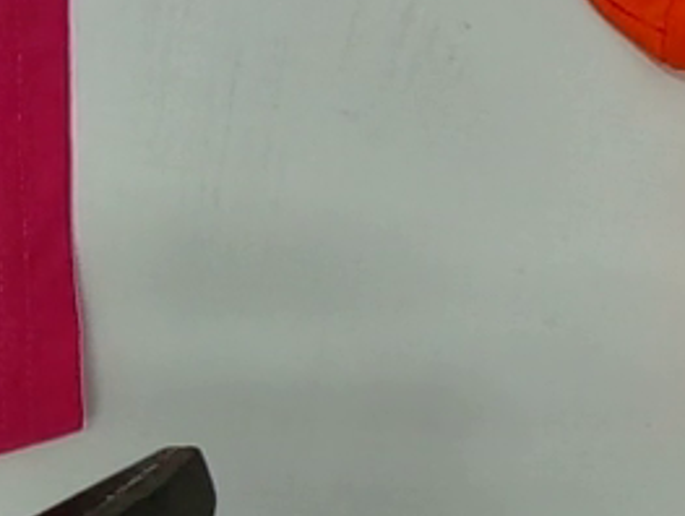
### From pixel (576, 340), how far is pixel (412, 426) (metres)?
0.067

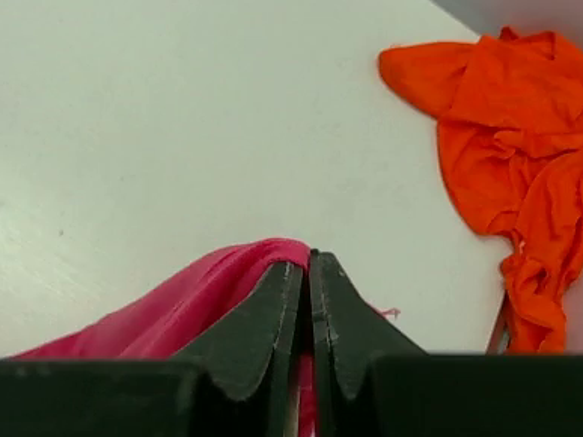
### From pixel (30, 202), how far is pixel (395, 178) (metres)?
0.350

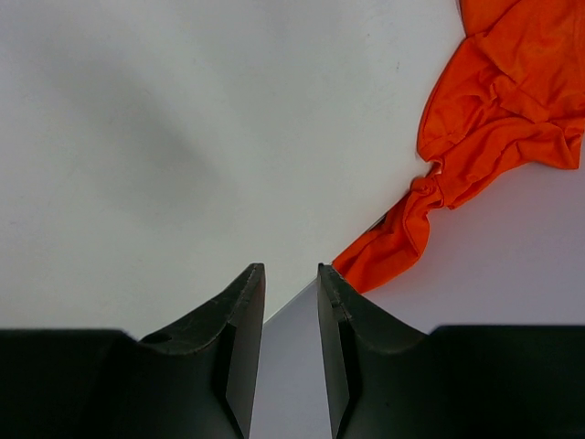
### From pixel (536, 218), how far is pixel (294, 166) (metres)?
0.335

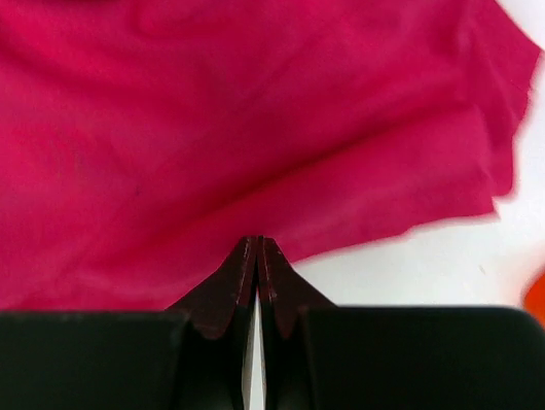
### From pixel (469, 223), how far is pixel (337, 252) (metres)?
0.080

